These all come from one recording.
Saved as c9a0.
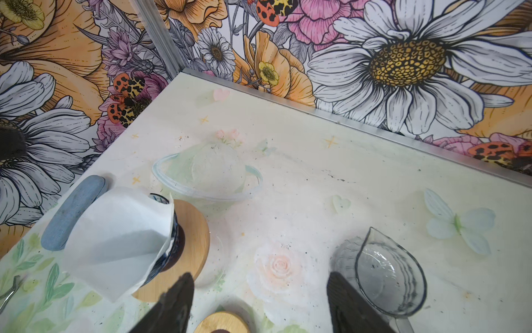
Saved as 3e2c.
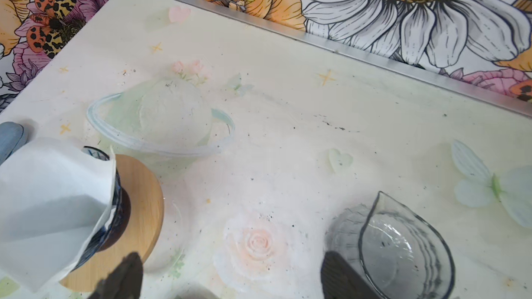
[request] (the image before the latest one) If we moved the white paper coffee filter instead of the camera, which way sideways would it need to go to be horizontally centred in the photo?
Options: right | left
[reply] right
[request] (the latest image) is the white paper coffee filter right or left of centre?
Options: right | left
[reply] left
